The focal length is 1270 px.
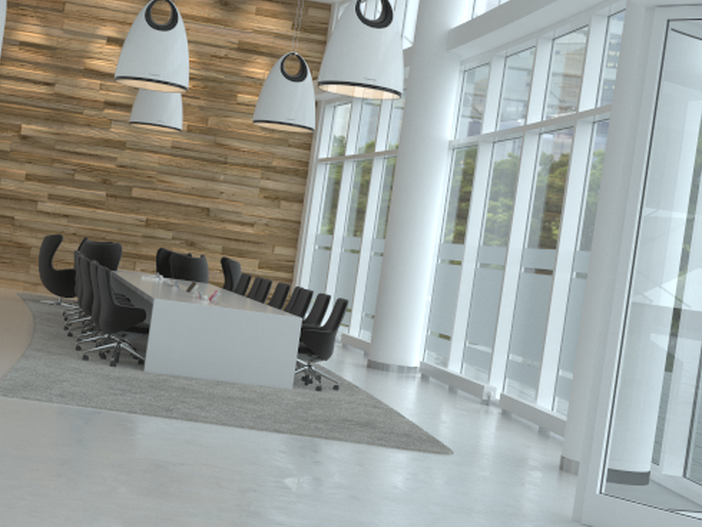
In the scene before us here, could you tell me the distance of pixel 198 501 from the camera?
6651mm

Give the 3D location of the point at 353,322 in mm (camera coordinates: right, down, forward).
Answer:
(24, 974, 20868)

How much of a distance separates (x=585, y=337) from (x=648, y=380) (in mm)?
2349

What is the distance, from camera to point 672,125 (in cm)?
763

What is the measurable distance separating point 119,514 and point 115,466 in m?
1.25

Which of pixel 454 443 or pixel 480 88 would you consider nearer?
pixel 454 443

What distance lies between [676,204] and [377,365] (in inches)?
379

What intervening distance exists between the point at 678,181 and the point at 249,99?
16.9 meters

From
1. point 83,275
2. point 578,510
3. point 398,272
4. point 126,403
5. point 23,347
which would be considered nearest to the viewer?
point 578,510

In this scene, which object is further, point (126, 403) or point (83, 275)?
point (83, 275)

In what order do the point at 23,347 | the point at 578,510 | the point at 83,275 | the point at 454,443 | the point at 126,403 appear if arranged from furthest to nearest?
the point at 83,275 > the point at 23,347 > the point at 454,443 > the point at 126,403 > the point at 578,510

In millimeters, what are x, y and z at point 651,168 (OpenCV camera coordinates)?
(1767, -564, 7689)

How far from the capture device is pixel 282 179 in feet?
78.7

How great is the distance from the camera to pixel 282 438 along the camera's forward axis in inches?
369

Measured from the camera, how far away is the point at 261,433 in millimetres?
9500

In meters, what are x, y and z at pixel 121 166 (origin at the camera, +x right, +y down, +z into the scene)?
(-4.27, -1.80, 23.34)

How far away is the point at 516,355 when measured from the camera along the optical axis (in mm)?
14479

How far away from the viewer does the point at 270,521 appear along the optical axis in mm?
6437

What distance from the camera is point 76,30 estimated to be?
75.6 feet

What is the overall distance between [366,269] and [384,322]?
13.2 feet

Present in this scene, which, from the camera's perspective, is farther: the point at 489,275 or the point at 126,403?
the point at 489,275

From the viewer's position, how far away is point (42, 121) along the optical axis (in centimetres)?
2301

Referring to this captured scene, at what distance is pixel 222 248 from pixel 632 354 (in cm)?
1667
